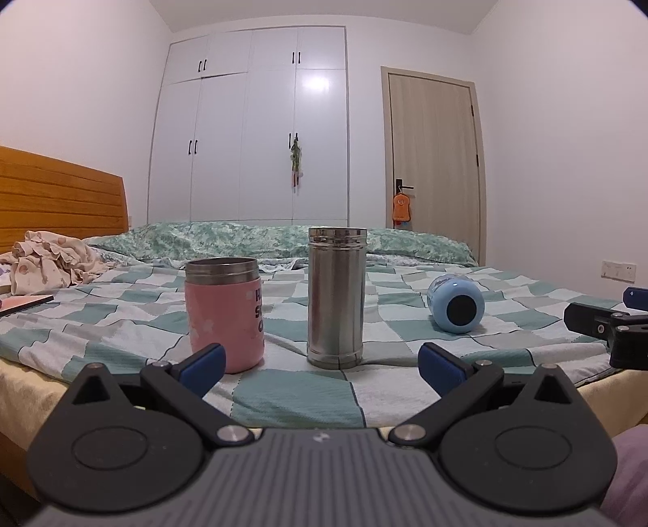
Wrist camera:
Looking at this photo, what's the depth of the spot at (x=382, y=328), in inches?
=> The depth is 17.2 in.
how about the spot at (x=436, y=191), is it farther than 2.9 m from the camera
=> no
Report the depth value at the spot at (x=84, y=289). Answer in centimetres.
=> Close to 60.5 cm.
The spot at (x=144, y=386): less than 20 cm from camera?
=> yes
